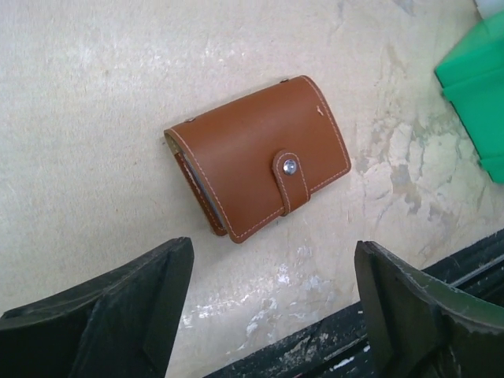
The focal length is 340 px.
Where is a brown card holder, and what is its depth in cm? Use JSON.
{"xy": [259, 150], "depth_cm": 20.4}
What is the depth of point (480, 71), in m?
0.30
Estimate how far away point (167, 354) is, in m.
0.12
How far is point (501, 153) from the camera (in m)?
0.34
